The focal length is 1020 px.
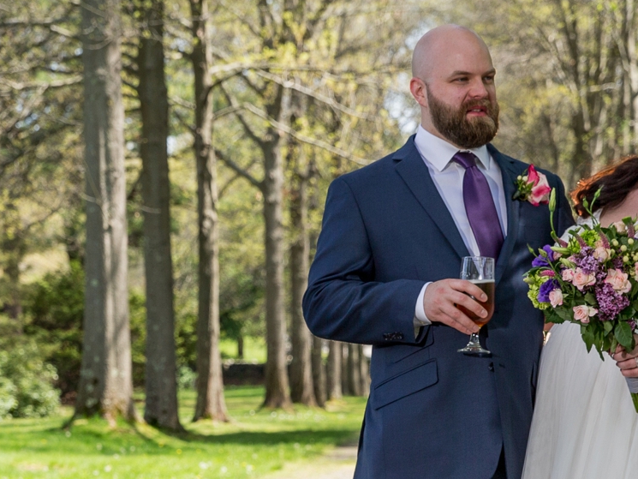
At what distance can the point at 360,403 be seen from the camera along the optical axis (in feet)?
103

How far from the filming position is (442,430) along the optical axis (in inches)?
130

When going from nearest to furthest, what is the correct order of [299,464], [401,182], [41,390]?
[401,182]
[299,464]
[41,390]

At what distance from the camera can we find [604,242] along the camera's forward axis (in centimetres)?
297

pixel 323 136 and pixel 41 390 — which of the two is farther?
pixel 41 390

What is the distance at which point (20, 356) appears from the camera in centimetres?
2320

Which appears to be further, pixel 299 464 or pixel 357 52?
pixel 357 52

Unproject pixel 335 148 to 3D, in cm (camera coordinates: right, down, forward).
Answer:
(27, -146, 1644)

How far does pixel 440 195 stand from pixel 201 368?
16.0 meters

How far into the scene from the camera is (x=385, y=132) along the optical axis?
73.4 ft

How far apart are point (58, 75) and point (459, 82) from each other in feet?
64.6

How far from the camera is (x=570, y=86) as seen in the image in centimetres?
2361

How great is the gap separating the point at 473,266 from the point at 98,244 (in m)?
11.7

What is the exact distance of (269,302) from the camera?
898 inches

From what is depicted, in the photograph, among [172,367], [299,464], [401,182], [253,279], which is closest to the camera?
[401,182]

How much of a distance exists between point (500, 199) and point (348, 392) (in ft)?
114

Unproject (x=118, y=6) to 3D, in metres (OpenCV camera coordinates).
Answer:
(-2.67, -3.11, 13.93)

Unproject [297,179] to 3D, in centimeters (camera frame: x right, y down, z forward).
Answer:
(-51, -145, 2478)

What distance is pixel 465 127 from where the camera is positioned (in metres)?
3.51

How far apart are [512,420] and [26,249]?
83.1 feet

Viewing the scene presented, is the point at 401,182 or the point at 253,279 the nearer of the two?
the point at 401,182

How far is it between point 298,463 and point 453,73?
439 inches

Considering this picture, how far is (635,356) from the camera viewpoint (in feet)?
9.85
